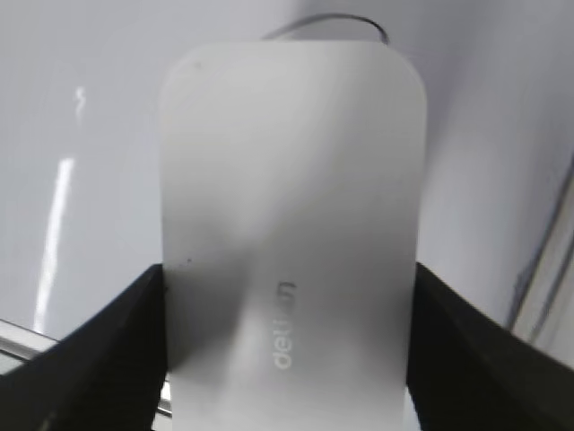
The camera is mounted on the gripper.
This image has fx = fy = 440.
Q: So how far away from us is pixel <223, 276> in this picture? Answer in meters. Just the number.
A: 0.108
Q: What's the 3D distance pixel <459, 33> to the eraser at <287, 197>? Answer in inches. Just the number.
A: 5.6
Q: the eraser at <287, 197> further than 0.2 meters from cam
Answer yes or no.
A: No
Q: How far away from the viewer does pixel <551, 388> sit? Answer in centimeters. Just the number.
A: 6.4
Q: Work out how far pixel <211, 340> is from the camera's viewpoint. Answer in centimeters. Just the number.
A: 11.1
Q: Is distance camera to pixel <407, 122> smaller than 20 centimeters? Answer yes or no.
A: Yes
